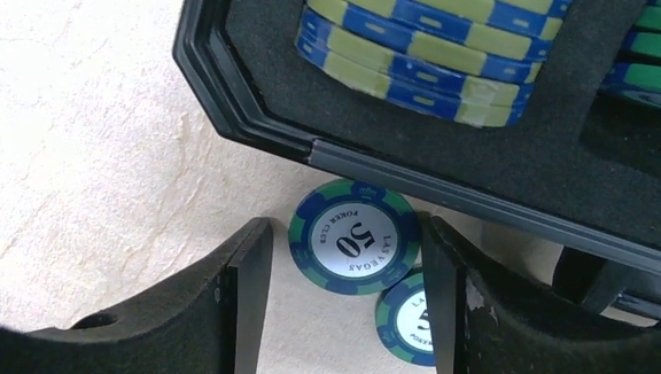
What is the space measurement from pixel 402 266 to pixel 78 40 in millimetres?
111

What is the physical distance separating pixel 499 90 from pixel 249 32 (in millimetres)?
41

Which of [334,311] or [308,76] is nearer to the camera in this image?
[308,76]

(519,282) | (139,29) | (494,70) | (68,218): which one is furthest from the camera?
(68,218)

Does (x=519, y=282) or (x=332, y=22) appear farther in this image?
(x=519, y=282)

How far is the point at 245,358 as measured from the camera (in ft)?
0.367

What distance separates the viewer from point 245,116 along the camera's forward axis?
85mm

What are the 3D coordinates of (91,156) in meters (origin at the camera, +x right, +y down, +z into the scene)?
(-0.069, -0.009, 0.147)

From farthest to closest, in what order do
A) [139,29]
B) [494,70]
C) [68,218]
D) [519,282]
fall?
[68,218] → [139,29] → [519,282] → [494,70]

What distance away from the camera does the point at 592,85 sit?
8.0cm

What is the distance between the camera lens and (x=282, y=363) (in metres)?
0.177

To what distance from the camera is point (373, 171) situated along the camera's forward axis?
0.087 metres

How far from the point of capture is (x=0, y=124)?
14.4 centimetres

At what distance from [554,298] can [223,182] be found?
0.097 metres

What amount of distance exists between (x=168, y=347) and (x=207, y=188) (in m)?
0.087

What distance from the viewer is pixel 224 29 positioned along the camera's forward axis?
0.264 feet

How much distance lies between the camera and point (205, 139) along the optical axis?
0.143m

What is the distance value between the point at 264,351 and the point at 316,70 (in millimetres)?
121

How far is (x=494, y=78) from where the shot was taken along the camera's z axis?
67 mm

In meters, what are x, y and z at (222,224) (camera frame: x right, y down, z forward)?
(-0.033, 0.011, 0.154)

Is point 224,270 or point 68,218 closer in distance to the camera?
point 224,270

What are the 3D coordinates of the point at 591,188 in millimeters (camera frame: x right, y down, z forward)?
(47, 0, 88)
